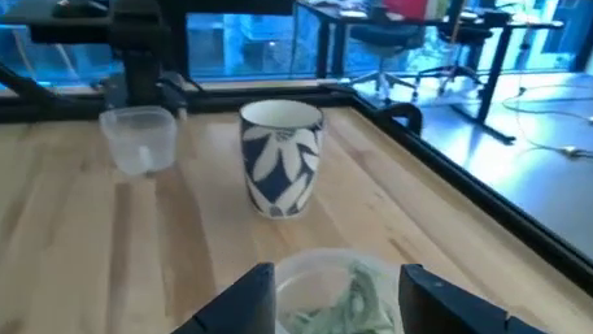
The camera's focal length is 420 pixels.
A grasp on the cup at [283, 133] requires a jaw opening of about 7.4 cm.
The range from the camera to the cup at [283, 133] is 39.2 cm.
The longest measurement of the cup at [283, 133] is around 12.7 cm.
